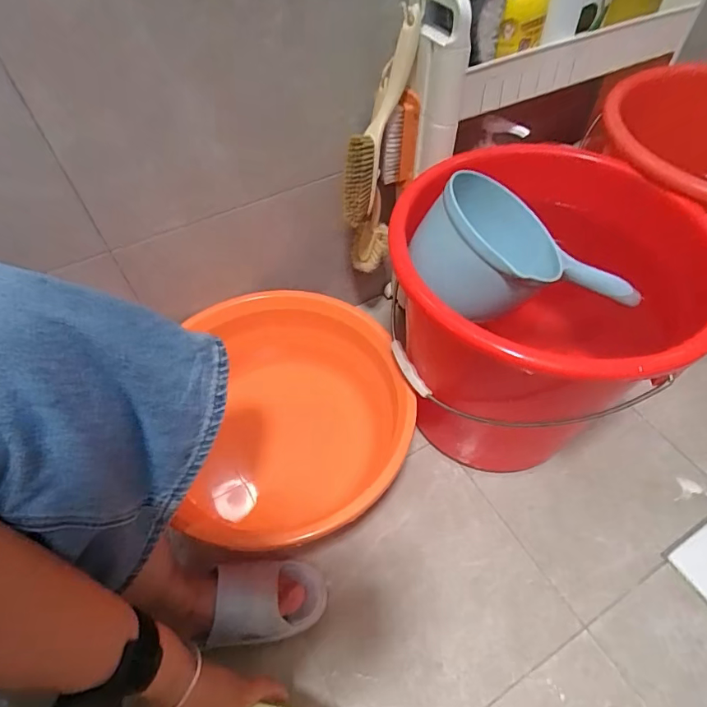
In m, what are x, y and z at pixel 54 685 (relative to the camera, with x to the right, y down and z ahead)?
(-0.204, 0.226, 0.312)

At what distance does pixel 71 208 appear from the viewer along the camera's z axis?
518mm

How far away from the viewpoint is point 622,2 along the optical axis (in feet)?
1.971

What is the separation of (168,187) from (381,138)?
26.5 centimetres

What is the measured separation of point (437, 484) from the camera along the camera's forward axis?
0.680 meters

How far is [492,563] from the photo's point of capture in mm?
612

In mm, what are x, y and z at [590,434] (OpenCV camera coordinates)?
(372, 127, 714)

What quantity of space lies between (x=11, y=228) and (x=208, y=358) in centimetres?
26.9

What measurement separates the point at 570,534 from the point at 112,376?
1.992 feet

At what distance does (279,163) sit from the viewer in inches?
23.70

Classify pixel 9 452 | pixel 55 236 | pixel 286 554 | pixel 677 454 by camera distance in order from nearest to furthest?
pixel 9 452 < pixel 55 236 < pixel 286 554 < pixel 677 454

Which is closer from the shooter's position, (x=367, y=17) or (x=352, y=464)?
(x=367, y=17)

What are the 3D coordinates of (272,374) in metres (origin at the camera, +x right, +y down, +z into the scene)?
(-0.132, 0.035, 0.753)

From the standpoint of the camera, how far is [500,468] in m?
0.671

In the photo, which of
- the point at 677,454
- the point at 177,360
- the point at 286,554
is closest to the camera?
the point at 177,360

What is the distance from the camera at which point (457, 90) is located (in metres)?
0.539

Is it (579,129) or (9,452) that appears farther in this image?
(579,129)

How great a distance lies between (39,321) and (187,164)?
1.019 ft

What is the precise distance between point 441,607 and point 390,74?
657 millimetres

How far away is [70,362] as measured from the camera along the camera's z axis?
321mm

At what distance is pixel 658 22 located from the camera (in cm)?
61.3

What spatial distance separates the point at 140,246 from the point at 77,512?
0.357 m

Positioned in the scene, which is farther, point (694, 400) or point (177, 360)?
point (694, 400)
